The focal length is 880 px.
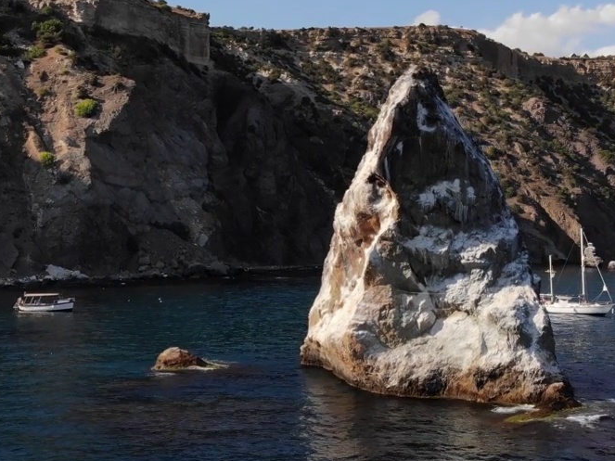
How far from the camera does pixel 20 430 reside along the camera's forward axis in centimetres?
3102

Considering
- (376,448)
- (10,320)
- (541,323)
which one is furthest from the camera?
(10,320)

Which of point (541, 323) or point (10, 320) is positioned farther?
point (10, 320)

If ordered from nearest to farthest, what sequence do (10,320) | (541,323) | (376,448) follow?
(376,448) → (541,323) → (10,320)

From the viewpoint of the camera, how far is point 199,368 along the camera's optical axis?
142 feet

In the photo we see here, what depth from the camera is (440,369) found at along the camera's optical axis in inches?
1446

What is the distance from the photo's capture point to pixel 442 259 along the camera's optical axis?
37.6 metres

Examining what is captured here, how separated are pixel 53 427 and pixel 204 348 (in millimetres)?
19261

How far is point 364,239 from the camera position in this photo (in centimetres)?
3975

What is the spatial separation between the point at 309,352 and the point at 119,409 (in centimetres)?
1230

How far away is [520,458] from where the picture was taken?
28324mm

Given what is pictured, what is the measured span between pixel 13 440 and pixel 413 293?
1721cm

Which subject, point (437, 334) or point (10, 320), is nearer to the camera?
point (437, 334)

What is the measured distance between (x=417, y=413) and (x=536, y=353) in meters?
5.39

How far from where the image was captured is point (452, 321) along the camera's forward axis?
3687cm

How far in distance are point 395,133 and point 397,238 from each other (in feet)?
15.1

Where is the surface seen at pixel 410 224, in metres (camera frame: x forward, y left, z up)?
(38.15, -4.42, 0.24)

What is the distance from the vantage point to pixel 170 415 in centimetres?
3370

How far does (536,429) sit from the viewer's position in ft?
104

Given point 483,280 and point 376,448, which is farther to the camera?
point 483,280

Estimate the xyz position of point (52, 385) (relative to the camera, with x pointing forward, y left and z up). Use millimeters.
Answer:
(39105, 11484, -6980)

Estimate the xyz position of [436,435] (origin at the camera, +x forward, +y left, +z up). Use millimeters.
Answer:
(31056, -4495, -7171)

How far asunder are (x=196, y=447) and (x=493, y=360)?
1303cm
